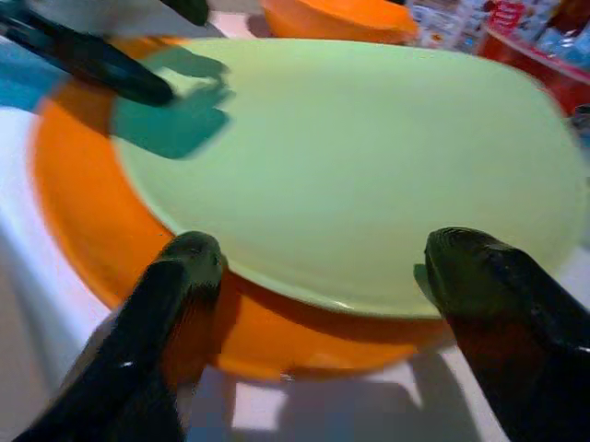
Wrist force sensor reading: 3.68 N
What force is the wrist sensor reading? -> The wrist force sensor reads 3.68 N.
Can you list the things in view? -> Dark gripper fingers, a light green plate, an orange plate, an orange bowl-like item, a red container and some blurry patterned packaging are in view.
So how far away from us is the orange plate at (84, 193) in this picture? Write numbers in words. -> Thirteen centimetres
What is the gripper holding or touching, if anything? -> Nothing clearly; its fingers are near the plates.
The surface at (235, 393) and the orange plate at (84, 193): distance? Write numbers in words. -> Nine centimetres
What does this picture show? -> A close view from a robot's gripper shows a light green plate resting on an orange one on a pale surface, with other items blurred in the background.
